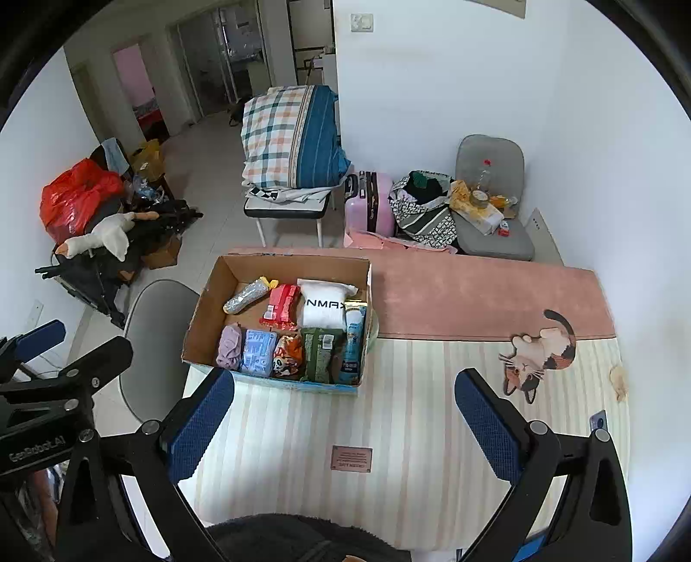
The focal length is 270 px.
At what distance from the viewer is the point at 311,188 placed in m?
1.216

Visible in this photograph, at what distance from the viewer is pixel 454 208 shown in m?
1.154

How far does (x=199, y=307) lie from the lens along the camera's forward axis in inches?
19.22

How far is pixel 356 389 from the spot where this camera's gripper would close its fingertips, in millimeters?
319

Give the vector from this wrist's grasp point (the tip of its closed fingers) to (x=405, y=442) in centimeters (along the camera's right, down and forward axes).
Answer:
(11.5, 24.5, 30.8)

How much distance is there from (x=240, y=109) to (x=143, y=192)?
2.297 metres

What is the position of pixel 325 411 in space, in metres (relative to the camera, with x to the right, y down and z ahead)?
(-0.035, 0.228, 0.478)

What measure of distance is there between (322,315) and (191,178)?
105.16 inches

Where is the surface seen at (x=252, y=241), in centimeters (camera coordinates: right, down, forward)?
(-62.1, -35.4, 172.6)

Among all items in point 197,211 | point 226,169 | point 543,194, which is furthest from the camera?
point 226,169

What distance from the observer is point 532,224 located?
104.2cm

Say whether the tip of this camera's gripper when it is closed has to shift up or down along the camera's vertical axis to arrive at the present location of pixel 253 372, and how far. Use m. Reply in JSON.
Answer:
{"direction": "down", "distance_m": 0.118}

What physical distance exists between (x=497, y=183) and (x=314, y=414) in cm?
128.8

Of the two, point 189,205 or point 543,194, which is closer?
point 543,194

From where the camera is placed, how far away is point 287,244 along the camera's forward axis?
1.685m

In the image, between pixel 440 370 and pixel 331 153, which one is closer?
pixel 440 370

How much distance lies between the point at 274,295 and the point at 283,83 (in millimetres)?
3826

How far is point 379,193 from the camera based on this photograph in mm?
1154

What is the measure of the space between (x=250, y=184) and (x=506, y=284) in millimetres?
1280

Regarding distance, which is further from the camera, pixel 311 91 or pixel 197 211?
pixel 197 211

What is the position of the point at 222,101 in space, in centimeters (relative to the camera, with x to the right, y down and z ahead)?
(-208.4, -327.1, 334.2)

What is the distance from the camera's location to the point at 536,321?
546 millimetres

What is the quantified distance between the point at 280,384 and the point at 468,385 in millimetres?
396

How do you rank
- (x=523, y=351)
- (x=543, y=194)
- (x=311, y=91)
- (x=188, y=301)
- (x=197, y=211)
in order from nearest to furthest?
(x=523, y=351), (x=188, y=301), (x=543, y=194), (x=311, y=91), (x=197, y=211)

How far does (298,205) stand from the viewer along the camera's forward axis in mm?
1226

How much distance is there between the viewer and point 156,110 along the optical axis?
3.137m

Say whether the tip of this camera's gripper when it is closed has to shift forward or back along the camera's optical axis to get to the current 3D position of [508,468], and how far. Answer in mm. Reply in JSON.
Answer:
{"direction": "back", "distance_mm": 69}
